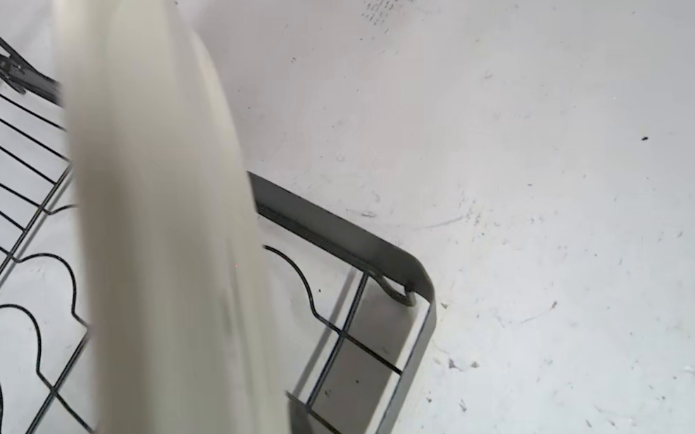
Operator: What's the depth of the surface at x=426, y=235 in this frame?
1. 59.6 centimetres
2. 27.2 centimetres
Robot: 2
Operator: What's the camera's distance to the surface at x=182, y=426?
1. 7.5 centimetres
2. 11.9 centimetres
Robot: 1
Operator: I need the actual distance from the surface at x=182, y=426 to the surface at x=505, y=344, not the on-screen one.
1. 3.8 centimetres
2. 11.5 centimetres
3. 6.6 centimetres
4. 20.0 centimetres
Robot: 4
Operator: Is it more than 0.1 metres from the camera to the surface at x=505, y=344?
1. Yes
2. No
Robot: 1
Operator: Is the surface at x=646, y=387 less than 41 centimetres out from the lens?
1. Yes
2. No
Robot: 1
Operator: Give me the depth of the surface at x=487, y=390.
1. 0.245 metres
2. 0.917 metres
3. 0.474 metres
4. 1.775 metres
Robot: 1
